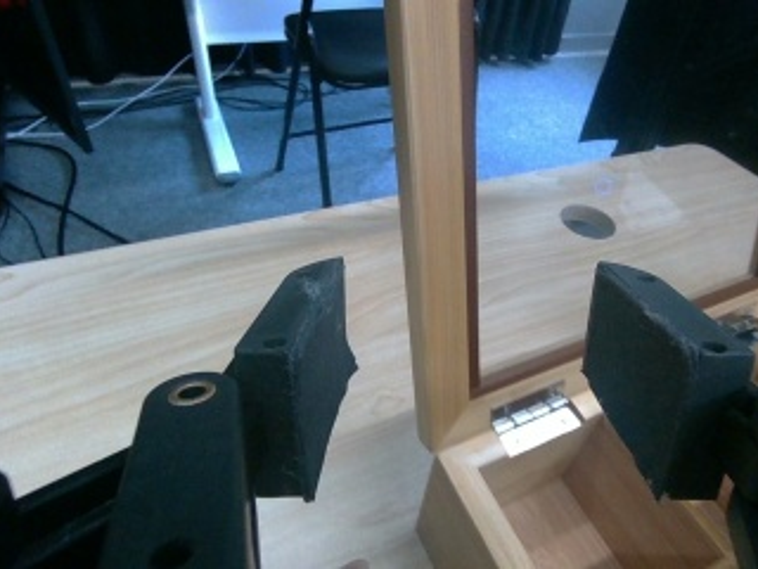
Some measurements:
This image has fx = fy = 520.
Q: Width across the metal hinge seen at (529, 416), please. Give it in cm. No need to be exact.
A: ~2 centimeters
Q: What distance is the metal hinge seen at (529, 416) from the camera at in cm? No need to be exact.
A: ~22 centimeters
